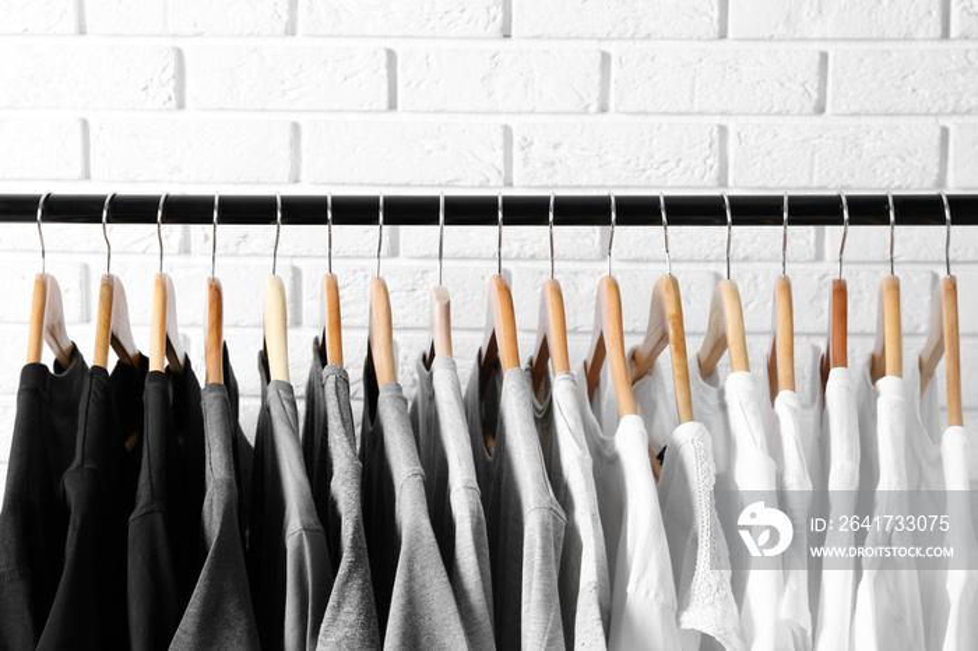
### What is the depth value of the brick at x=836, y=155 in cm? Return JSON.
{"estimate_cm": 145.9}

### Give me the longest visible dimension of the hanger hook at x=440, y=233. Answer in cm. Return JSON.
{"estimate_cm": 7.0}

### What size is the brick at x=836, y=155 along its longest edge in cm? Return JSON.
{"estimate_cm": 21.2}

